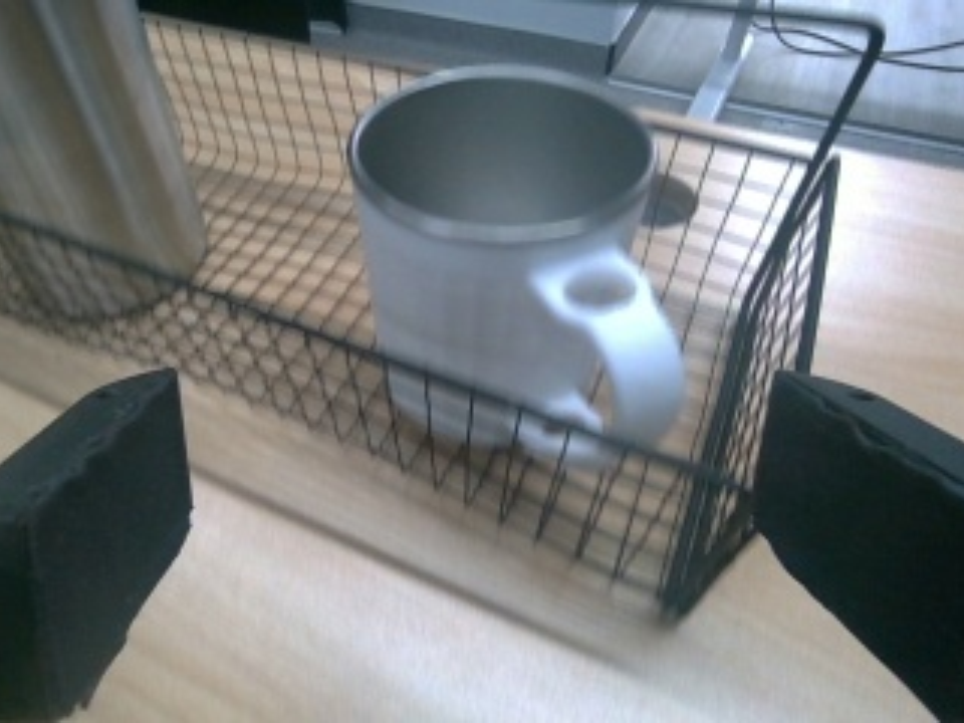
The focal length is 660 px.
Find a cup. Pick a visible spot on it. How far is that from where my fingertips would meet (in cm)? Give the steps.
Where the fingertips would meet: at (463, 399), depth ≈ 11.2 cm
Cup: at (504, 158), depth ≈ 23.2 cm
Ahead = object depth - fingertip depth = 23.2 - 11.2 = 12.0 cm
Right of the fingertips ≈ 2.4 cm
Down from the fingertips ≈ -7.8 cm
Distance = √(ahead² + right² + down²) = √(12.0² + 2.4² + (-7.8)²) = 14.5 cm
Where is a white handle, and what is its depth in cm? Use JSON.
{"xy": [597, 293], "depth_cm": 16.8}
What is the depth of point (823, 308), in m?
0.28
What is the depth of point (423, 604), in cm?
20.5
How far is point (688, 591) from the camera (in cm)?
18.6
